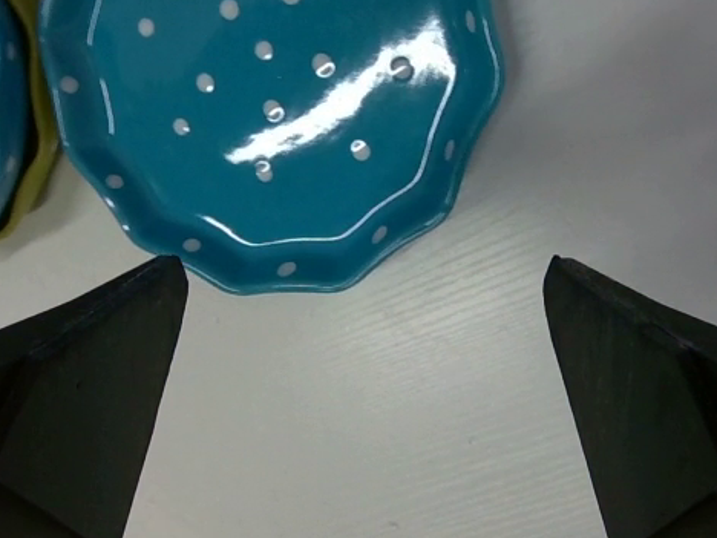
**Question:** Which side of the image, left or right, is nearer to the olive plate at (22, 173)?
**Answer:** left

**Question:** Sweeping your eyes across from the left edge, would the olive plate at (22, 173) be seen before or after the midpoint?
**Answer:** before

